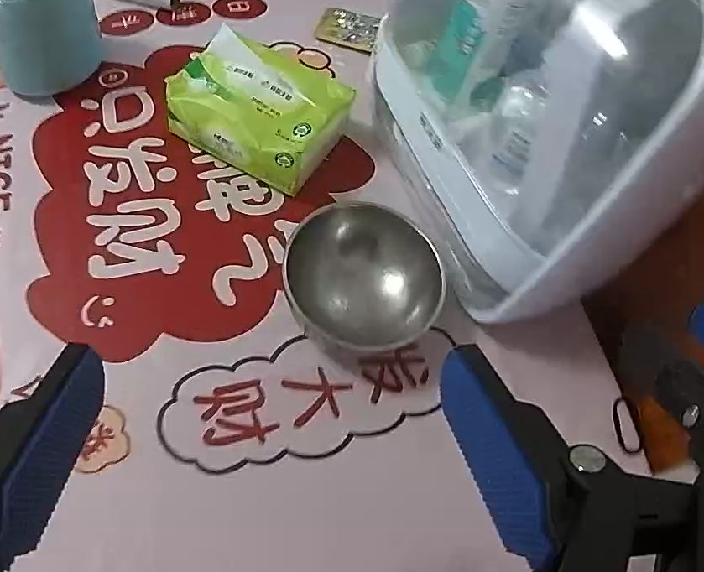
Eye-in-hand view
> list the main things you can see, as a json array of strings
["metal bowl", "green tissue pack", "white case with a clear cover", "light blue container", "pink table mat with chinese writing", "blue and black gripper jaws"]
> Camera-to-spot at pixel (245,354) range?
~35.4 cm
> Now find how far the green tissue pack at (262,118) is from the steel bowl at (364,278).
~14.5 cm
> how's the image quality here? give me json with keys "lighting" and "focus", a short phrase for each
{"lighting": "somewhat dim indoor light with some bright reflections", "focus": "a bit soft, but the main objects are recognizable"}
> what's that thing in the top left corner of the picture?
a light blue cup-like container
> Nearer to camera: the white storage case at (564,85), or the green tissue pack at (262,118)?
the white storage case
